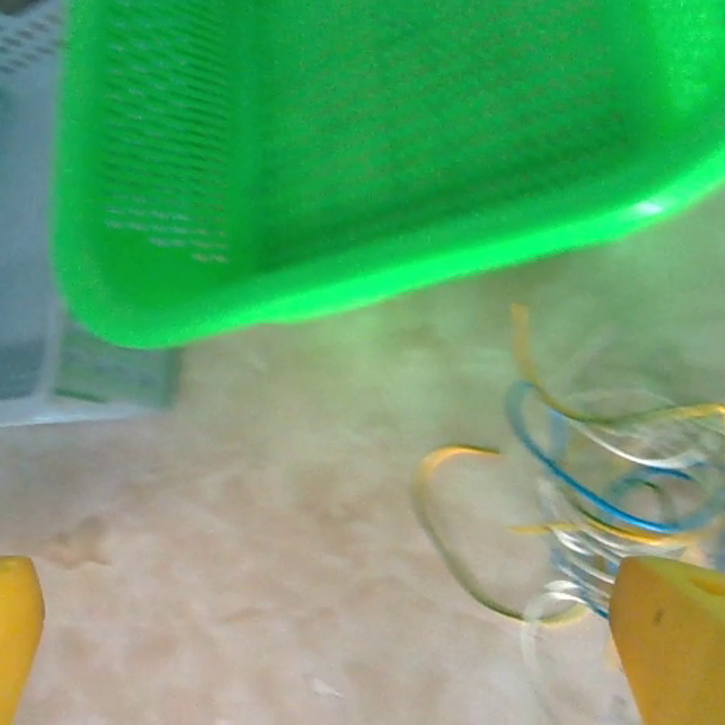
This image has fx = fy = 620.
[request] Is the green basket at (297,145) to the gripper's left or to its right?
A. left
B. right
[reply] A.
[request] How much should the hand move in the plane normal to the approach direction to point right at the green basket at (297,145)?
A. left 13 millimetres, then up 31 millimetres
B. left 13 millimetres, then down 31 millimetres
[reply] A.
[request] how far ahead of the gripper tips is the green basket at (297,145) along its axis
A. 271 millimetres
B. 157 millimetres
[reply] A.
